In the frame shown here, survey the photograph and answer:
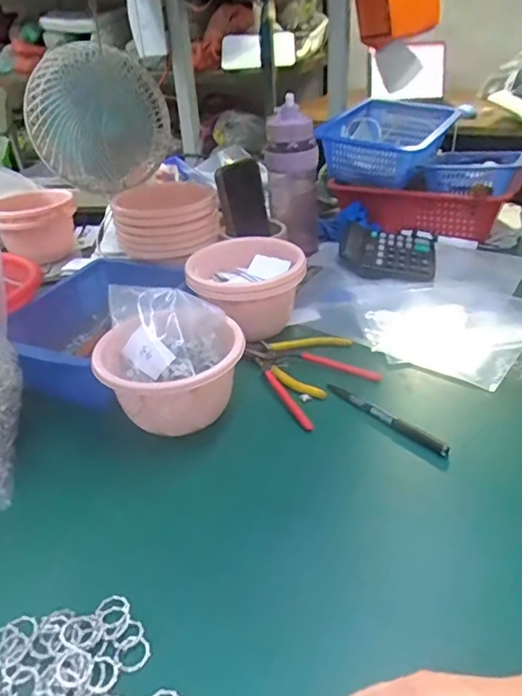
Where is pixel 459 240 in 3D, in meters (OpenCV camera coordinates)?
(0.345, -0.187, 0.917)

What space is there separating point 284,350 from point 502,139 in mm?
1687

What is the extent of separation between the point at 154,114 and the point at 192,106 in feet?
0.772

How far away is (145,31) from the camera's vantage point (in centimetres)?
104.0

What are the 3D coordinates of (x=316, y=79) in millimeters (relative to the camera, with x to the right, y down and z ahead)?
(273, -1319, 2597)

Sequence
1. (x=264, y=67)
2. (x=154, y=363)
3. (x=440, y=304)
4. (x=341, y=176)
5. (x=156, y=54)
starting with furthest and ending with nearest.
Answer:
(x=264, y=67) > (x=156, y=54) > (x=341, y=176) > (x=440, y=304) > (x=154, y=363)

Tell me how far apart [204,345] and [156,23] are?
30.71 inches

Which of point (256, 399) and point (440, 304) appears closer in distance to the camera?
point (256, 399)

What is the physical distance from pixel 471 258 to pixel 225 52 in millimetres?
1910

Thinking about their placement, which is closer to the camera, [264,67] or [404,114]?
[404,114]

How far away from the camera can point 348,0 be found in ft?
3.046

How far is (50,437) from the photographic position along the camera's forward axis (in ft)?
1.833

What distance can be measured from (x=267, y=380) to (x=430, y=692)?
378 mm

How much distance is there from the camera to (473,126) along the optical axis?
81.47 inches

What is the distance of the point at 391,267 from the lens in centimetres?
79.6

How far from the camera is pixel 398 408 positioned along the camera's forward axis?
556 millimetres

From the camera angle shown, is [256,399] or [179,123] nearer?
[256,399]

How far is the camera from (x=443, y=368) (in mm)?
617

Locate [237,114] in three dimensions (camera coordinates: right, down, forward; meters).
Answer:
(-0.107, -1.079, 2.442)

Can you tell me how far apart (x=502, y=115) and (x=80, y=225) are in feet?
4.986

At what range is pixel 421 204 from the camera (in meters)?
0.896

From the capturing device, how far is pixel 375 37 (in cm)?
90.4

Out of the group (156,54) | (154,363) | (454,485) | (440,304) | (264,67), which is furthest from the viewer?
(264,67)
